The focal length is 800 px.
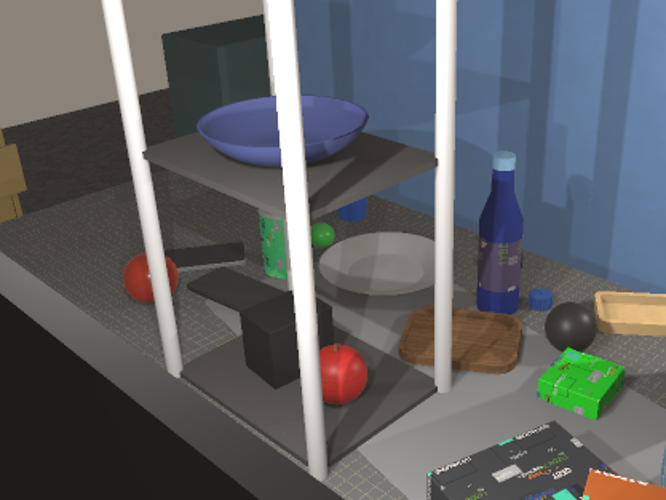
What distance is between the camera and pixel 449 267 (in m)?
0.896

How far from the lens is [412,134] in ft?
5.345

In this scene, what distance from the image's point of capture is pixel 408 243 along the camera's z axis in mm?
1307

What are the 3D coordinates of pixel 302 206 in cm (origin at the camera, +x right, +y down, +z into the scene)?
(-2.6, -3.8, 71.0)

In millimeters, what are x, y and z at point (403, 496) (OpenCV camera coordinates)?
(73, 254, 826)

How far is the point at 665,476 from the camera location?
0.790 meters

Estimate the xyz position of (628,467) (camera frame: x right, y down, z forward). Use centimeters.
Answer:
(31.6, 23.2, 83.8)

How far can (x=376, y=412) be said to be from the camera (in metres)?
0.936

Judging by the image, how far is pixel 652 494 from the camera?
0.549 m

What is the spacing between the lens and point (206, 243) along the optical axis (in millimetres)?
1380

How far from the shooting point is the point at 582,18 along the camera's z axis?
4.120ft

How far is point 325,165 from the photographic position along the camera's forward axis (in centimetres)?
83.8
